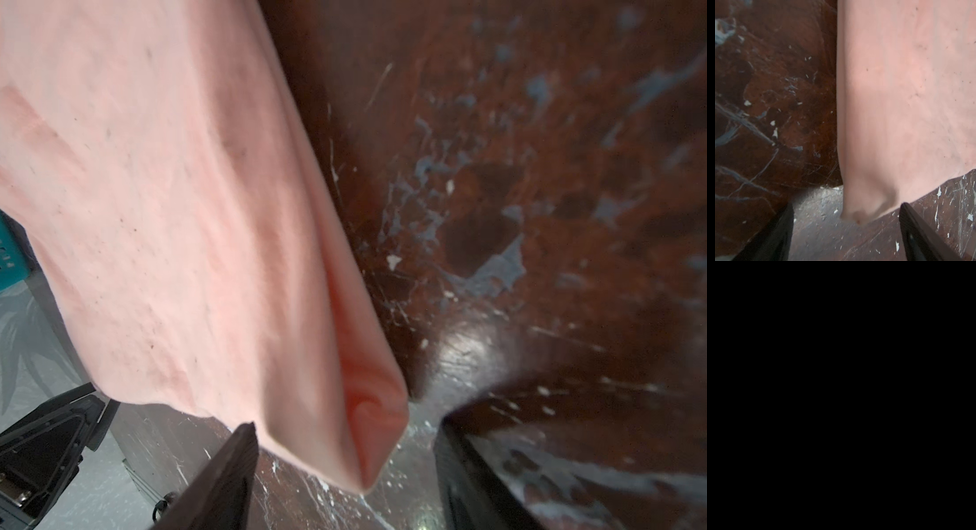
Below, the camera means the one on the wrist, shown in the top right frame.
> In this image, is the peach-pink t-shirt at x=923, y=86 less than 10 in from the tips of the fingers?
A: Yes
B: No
A
